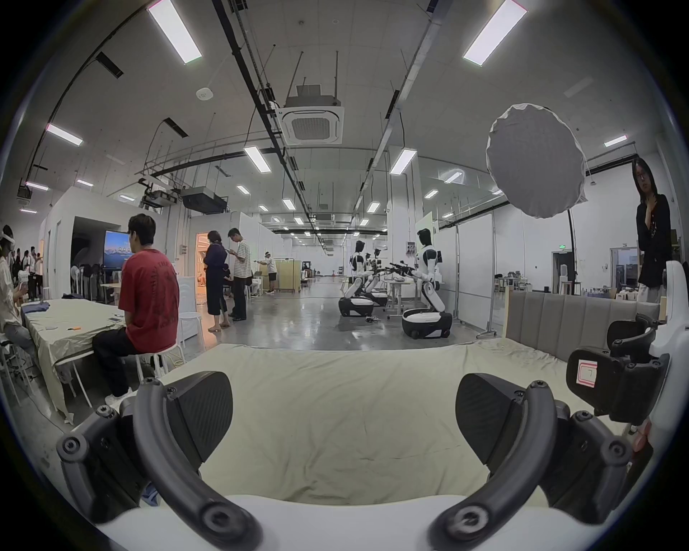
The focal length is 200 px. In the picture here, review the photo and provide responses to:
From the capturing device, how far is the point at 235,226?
659.2 centimetres

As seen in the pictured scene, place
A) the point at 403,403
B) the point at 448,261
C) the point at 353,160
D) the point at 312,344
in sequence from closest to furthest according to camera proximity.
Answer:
the point at 403,403, the point at 312,344, the point at 448,261, the point at 353,160

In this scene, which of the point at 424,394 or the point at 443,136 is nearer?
the point at 424,394

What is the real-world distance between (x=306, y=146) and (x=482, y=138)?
5.861 m

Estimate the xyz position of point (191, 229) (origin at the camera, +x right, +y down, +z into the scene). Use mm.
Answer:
(-5978, -1829, 6344)

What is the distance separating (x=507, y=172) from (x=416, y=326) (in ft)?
7.066

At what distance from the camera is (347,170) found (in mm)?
7643

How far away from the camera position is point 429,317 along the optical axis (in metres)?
2.627

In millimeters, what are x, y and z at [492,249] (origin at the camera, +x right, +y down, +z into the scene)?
(2116, -381, 2423)

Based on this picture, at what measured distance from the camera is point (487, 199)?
8.124 metres

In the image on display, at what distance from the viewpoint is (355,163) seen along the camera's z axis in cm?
699.2

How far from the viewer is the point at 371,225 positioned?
8.844 m

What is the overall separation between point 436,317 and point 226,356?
2.546m

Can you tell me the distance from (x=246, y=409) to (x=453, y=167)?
30.199ft

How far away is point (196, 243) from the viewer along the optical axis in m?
6.474

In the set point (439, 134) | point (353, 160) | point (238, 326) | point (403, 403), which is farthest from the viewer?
point (353, 160)

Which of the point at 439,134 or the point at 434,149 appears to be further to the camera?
the point at 434,149

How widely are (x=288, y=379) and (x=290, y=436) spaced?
351 mm

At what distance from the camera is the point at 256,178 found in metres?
7.622

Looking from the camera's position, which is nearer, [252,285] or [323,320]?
[323,320]

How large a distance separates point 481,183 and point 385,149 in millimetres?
4562

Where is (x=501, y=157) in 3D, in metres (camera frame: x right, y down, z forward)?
(1.189, -0.905, 1.068)

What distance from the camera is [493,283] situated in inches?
96.55
